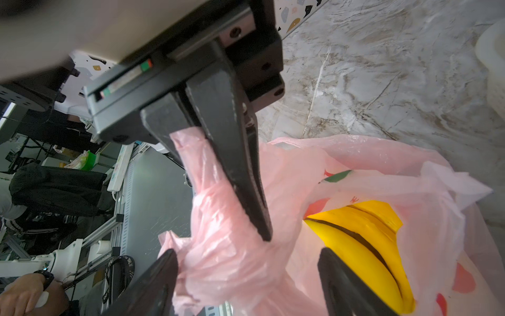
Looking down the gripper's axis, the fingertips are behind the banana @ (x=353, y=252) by 9.6 cm.
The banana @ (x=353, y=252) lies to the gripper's right.
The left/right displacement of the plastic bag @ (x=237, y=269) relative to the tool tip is 0.5 cm to the left.
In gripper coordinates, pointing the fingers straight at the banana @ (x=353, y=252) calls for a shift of 13.8 cm to the right and 12.4 cm down.
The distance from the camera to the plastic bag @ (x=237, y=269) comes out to 7.5 cm.
